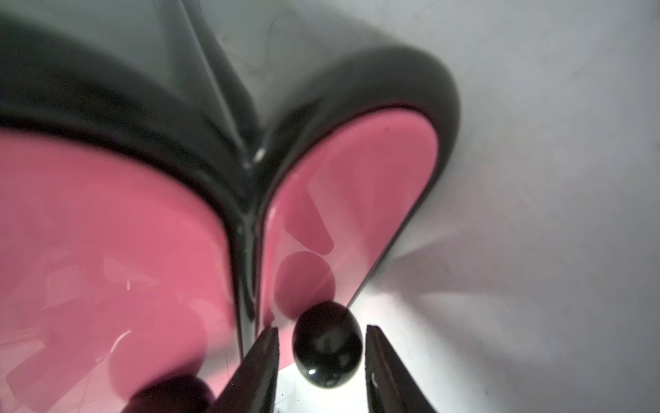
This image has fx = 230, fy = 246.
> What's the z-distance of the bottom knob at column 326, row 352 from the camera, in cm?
8.7 centimeters
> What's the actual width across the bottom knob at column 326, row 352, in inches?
1.1 inches
